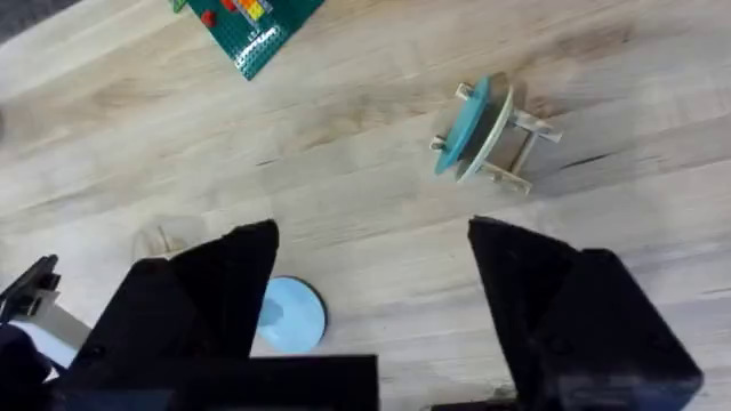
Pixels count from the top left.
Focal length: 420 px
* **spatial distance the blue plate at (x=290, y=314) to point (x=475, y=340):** 260 mm.
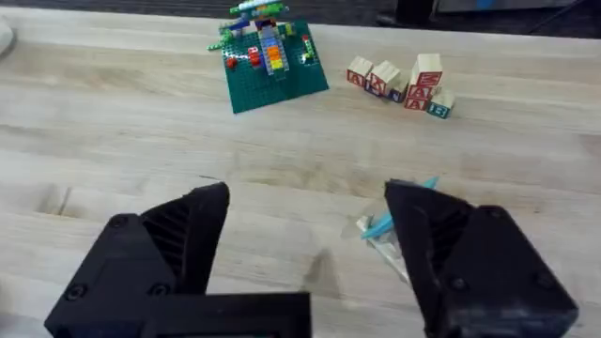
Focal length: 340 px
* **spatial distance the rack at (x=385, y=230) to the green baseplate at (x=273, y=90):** 308 mm.
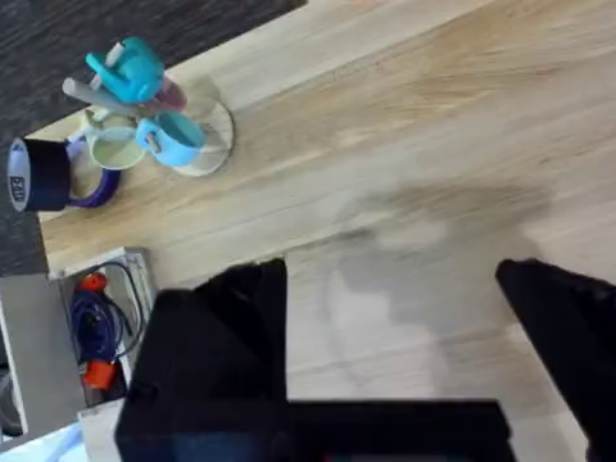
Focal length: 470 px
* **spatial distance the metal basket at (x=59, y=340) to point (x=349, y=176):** 402 mm.
